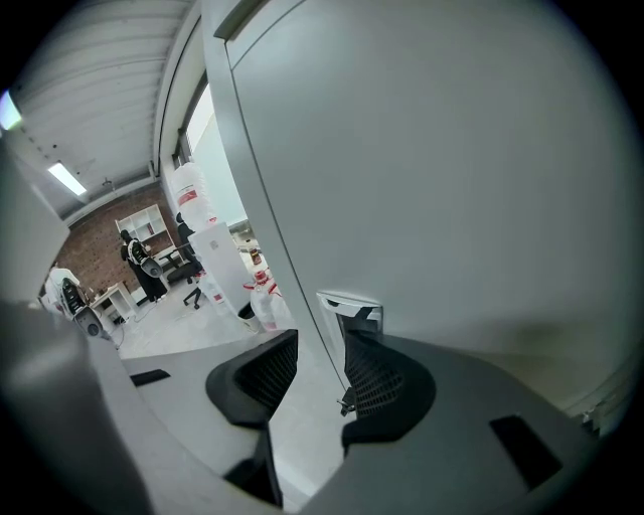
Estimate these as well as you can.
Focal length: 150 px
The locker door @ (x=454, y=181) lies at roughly 3.2 cm from the camera.
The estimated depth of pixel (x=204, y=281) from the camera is 121.3 cm.
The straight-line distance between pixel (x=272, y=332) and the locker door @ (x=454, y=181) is 102.6 cm.
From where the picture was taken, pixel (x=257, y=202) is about 9.5 cm away.
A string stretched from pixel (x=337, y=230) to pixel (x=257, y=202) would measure 6.4 cm.
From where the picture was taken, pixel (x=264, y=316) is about 77.0 cm away.
